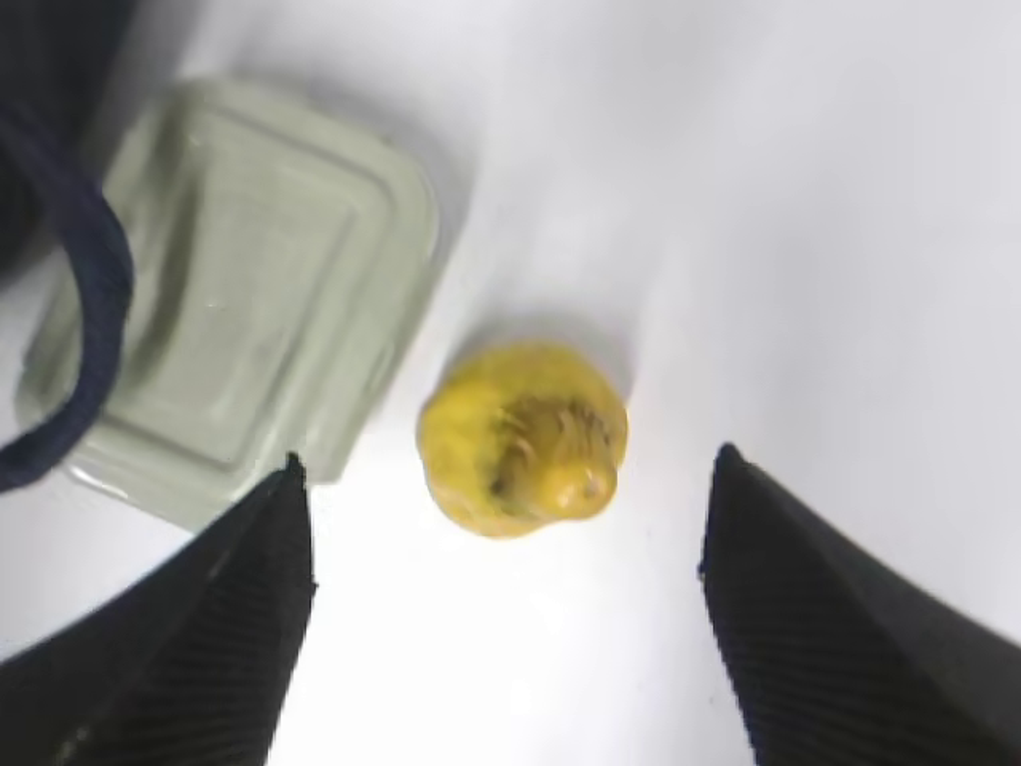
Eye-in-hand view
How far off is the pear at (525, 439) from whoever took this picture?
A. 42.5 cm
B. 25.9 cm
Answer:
B. 25.9 cm
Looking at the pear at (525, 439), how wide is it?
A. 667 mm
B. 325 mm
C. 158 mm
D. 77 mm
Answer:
D. 77 mm
